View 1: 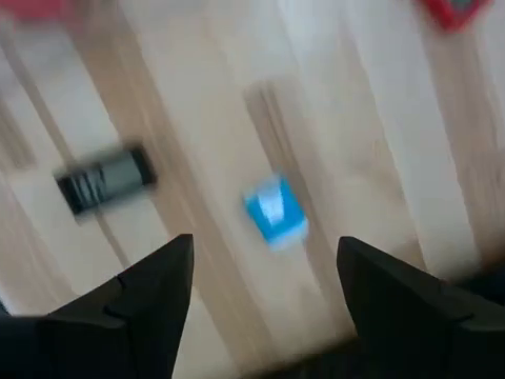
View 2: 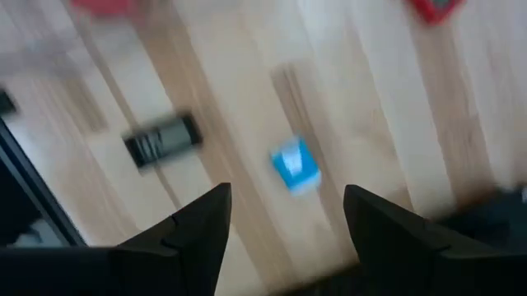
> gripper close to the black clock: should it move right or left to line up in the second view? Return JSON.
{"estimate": "left"}
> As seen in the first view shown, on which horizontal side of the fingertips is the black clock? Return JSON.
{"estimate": "left"}
